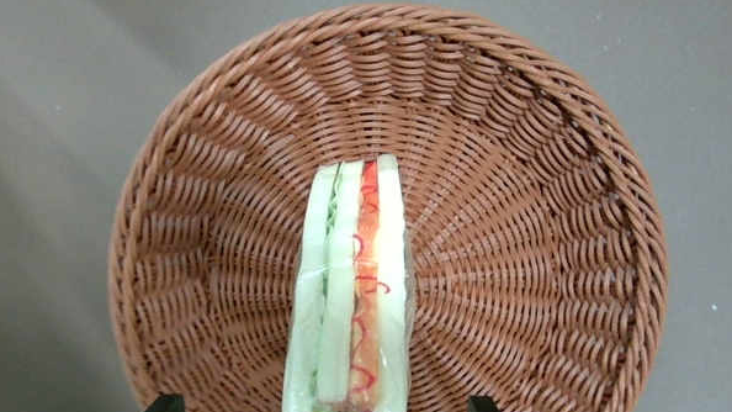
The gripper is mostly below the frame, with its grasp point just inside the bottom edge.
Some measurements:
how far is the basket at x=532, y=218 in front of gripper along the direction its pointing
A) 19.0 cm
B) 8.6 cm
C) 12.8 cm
C) 12.8 cm
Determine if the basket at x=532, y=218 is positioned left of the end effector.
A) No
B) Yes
A) No
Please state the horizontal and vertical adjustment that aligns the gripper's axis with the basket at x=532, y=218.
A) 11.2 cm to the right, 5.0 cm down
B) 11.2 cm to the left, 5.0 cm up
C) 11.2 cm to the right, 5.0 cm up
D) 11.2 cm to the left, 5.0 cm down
C) 11.2 cm to the right, 5.0 cm up
